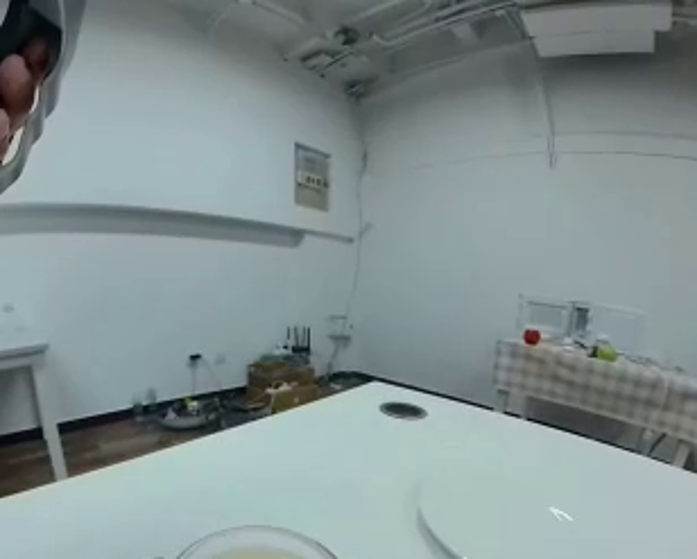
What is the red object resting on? It is on a table with a checkered cloth.
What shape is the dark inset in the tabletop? It looks round.
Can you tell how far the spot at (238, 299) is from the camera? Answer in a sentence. That's 2.70 m.
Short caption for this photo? White table in a plain room
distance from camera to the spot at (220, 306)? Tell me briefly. Roughly 2.57 m.
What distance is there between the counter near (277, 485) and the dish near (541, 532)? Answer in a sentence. It's about 0.24 m.
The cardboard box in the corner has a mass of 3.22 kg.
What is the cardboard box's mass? The cardboard box has a mass of 3.22 kg.
